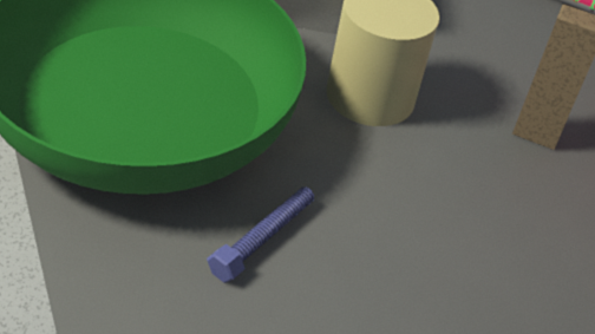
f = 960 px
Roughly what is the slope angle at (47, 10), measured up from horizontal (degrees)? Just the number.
60
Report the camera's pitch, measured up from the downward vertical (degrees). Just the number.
45
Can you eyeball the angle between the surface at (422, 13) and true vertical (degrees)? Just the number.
90
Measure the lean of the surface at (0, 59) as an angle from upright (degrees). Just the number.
36
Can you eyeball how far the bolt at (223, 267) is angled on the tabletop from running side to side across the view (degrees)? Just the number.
51
